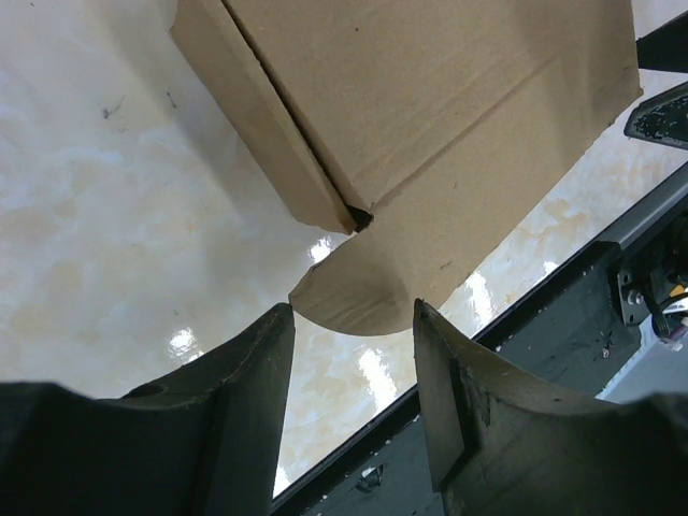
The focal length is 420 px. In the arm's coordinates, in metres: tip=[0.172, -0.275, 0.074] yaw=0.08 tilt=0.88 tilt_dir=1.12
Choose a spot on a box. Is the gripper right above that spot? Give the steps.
Box: at (412, 123)
Spot straight below the gripper: (348, 311)
Gap right in the image ≈ 0.022 m
Gap up in the image ≈ 0.066 m
Image right, in the arm's axes = (cos(yaw), sin(yaw)) = (cos(0.08), sin(0.08)) = (0.997, 0.080)
Image up, in the arm's axes = (-sin(yaw), cos(yaw)) = (-0.080, 0.997)
Move = gap right * image right + gap up * image up = 0.022 * (0.997, 0.080) + 0.066 * (-0.080, 0.997) = (0.017, 0.068) m
New position = tip + move = (0.172, -0.275) + (0.017, 0.068) = (0.189, -0.207) m
Length of the move = sqrt(0.017^2 + 0.068^2) = 0.070 m
Lined up (within 0.02 m)? 0.070 >= 0.02, so no
